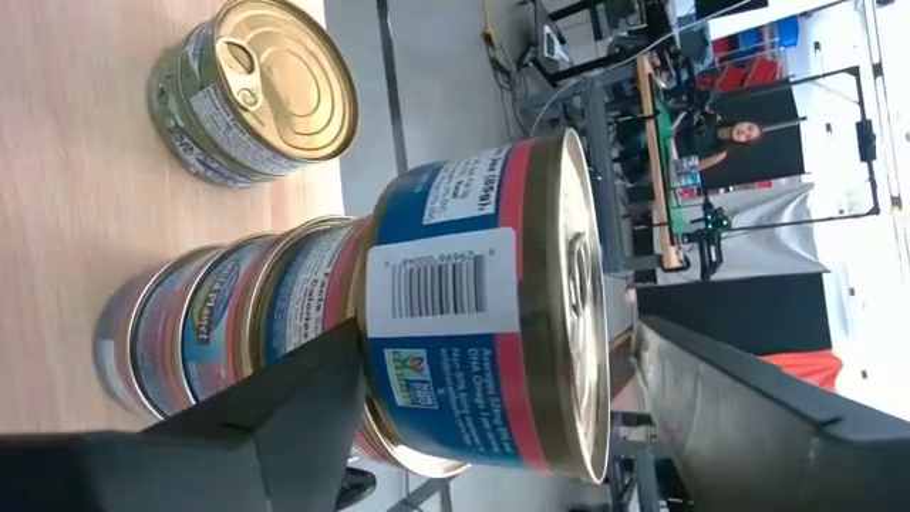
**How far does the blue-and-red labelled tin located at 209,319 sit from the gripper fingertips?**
3.8 in

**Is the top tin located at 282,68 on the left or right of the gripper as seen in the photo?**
left

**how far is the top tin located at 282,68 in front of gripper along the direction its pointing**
5.8 in

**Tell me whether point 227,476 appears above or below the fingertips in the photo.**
below

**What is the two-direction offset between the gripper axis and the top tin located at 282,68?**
left: 4.0 in, then up: 2.5 in

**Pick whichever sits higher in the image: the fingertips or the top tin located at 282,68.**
the top tin located at 282,68

